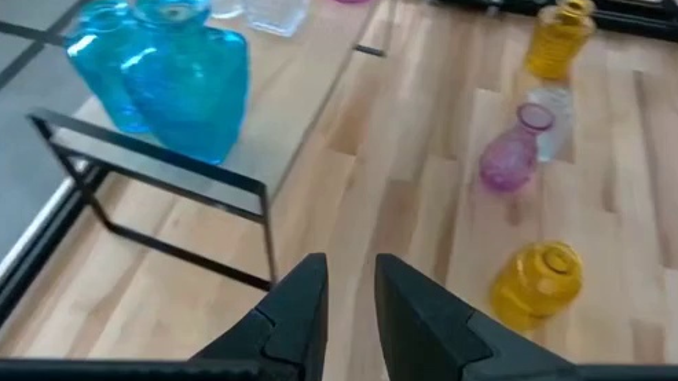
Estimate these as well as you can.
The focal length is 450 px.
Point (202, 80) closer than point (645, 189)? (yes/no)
Yes.
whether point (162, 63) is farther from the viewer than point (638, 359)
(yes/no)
No.
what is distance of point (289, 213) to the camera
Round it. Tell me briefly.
It's 0.50 m away.
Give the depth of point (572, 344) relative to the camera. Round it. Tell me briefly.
Roughly 0.44 m.
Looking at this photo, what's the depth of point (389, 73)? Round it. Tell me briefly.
Approximately 0.65 m.
